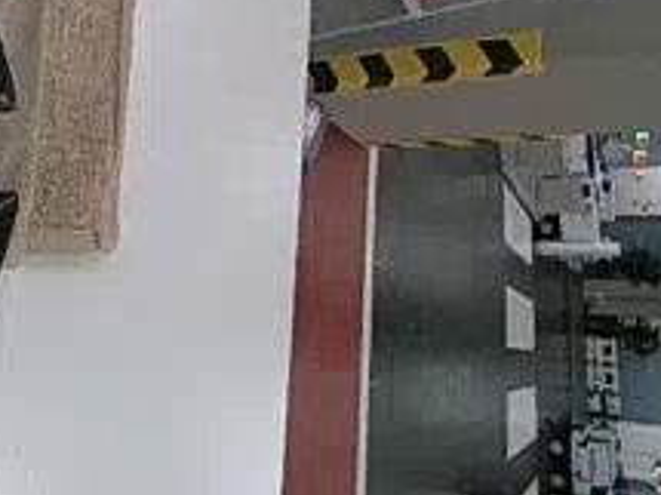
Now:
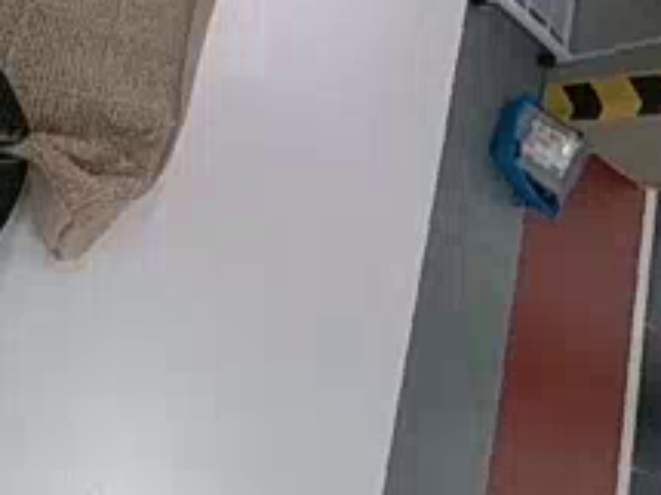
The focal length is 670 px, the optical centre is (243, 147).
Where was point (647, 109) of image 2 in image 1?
[372, 82]
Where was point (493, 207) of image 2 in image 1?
hidden
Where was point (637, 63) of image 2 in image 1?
[364, 43]
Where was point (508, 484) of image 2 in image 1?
hidden
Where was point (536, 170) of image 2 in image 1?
hidden
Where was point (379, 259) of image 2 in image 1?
[274, 302]
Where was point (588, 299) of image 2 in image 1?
[331, 248]
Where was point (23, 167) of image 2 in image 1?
moved
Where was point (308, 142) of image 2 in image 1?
[223, 218]
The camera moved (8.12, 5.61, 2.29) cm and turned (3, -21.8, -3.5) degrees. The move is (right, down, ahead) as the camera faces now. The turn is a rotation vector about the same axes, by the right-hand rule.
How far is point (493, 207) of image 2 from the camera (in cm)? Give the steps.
In image 1: hidden, so can't triangulate
Depth ≈ 186.0 cm
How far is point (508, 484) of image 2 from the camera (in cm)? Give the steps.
In image 1: hidden, so can't triangulate
Depth ≈ 187.7 cm
